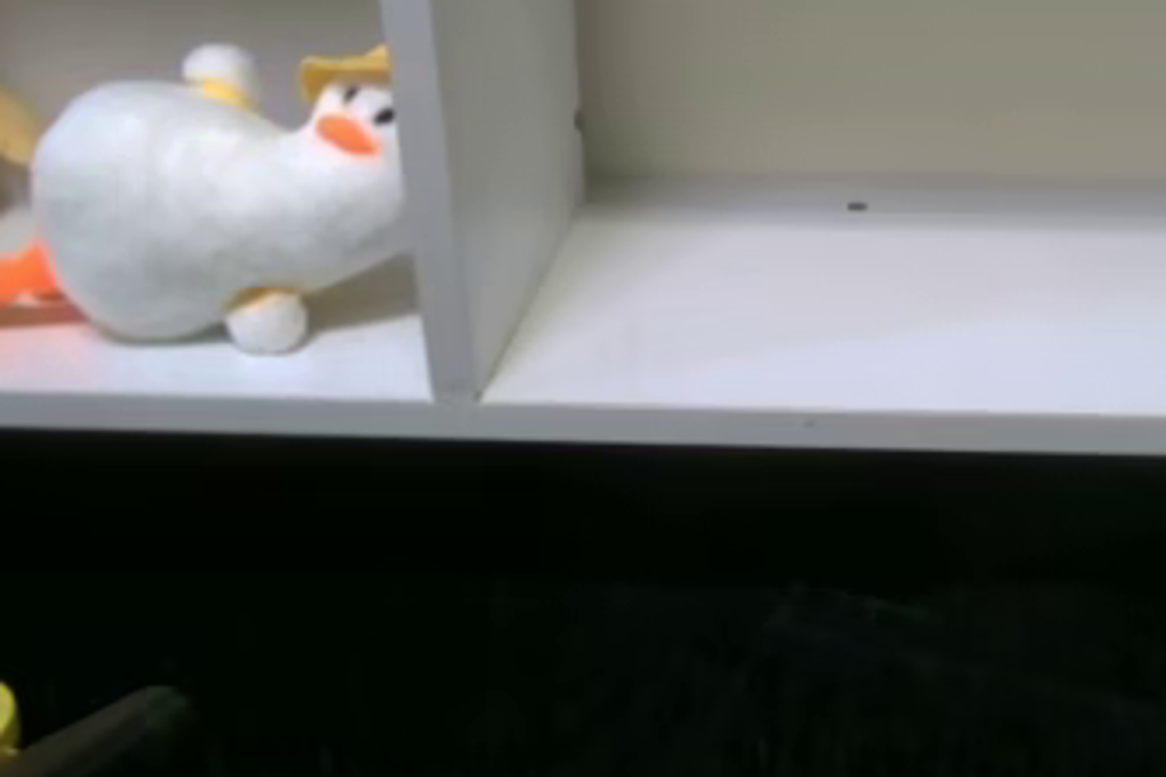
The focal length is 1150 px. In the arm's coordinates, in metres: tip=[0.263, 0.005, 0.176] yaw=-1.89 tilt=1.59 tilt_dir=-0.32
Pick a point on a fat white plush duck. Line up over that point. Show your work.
Fat white plush duck: at (204, 201)
Where the gripper would land: below the picture
Gap right in the picture ≈ -0.164 m
Gap up in the picture ≈ 0.235 m
Picture right, in the arm's axes = (cos(yaw), sin(yaw)) = (cos(-1.89), sin(-1.89)) = (-0.314, -0.949)
Picture up, in the arm's axes = (-sin(yaw), cos(yaw)) = (0.949, -0.314)
Move = gap right × picture right + gap up × picture up = -0.164 × (-0.314, -0.949) + 0.235 × (0.949, -0.314) = (0.275, 0.082) m
Target = tip + move = (0.263, 0.005) + (0.275, 0.082) = (0.538, 0.087) m
Distance to move = √(0.275² + 0.082²) = 0.287 m
Lined up before moving (within 0.02 m)? 0.287 ≥ 0.02, so no
